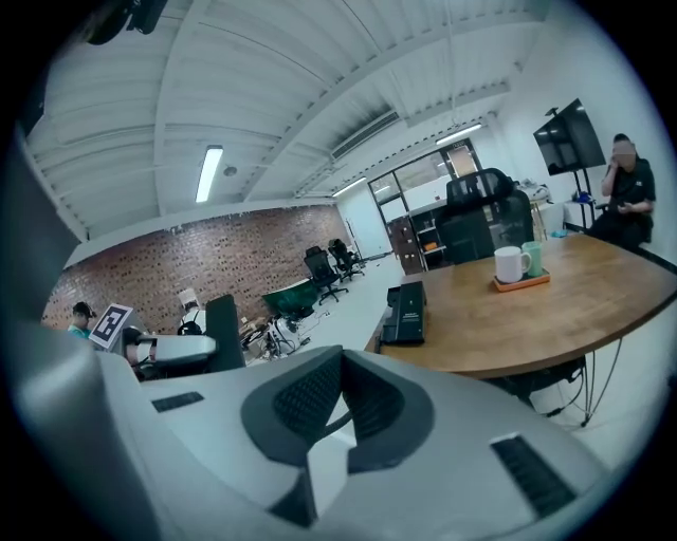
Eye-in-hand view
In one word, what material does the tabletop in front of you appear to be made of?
Wood
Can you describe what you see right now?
I see a bright office-like room with a wooden table holding two mugs on an orange tray and a black box, with office chairs, a wall of brick and a person near a screen on a stand beyond it.
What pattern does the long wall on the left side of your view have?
It has a reddish-brown brick pattern.
what depth is the point at (273, 240) at
3.32 metres.
Which sits closer to the camera, the point at (258, 202) or the point at (408, 314), in this frame?
The point at (408, 314).
